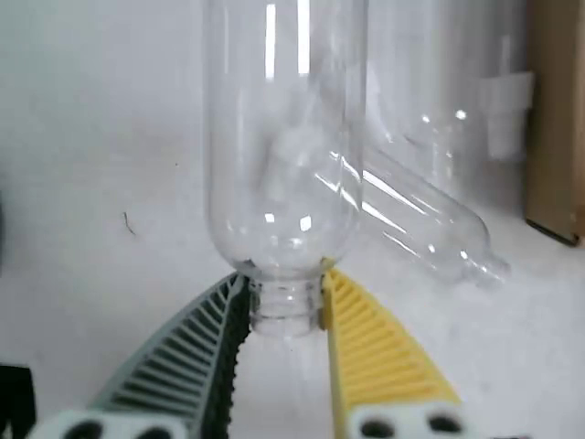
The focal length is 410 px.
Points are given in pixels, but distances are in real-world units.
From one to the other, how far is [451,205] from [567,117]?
72 mm

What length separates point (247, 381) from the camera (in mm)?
261

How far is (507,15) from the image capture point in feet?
0.67

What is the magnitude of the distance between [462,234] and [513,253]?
0.03 meters

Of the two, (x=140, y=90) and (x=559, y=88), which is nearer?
(x=559, y=88)

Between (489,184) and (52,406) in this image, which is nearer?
(489,184)

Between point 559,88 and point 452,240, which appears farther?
point 452,240

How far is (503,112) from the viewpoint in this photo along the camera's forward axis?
198mm

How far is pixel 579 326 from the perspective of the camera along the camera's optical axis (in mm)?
231

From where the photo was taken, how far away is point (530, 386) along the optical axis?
240 millimetres

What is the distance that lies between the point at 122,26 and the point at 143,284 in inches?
5.84

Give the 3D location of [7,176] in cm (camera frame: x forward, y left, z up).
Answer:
(25.0, 17.2, 2.7)

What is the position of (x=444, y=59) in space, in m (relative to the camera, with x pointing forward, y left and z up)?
(0.212, -0.078, 0.082)

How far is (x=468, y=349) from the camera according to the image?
0.24 m

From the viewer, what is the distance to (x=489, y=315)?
23.5 centimetres

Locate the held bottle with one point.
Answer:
(280, 137)

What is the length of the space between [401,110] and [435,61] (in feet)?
0.09

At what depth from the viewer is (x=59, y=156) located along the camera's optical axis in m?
0.24
